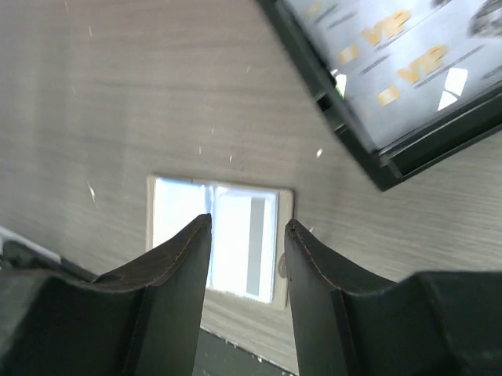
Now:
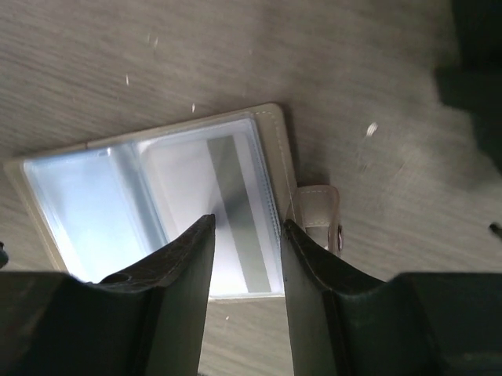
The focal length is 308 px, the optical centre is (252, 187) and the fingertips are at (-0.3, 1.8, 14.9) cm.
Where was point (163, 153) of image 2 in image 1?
[228, 197]
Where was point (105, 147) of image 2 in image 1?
[201, 184]
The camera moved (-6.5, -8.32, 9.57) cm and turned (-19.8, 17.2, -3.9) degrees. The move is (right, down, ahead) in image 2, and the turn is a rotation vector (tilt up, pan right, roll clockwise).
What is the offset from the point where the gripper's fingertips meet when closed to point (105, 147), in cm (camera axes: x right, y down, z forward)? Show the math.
In image 1: (201, 184)
Lens distortion: small
Corrected for the turn = (201, 184) rotated by (19.8, -17.2, 3.9) degrees = (93, 57)
Parallax in y = 57 − 147 = -90 px
Pixels from centre = 57 − 187 = -130 px
Depth = (focal length × move down − pixels from centre × move ahead) / parallax = (308 × (-8.32) − (-130) × 9.57) / (-90) = (-2562.56 − (-1244.1)) / (-90) = -1318.46 / (-90) = 14.6 cm
Right of the camera = (x − centre x) × depth / focal length = (105 − 252) × 14.6 / 308 = -7.0 cm
Down from the camera = (y − centre y) × depth / focal length = (147 − 187) × 14.6 / 308 = -1.9 cm
Offset = (right, down, depth) − fingertips = (-7.0, -1.9, 14.6) − (-0.3, 1.8, 14.9) = (-6.7, -3.7, -0.3) cm
Would closing now pinch that exact spot? no
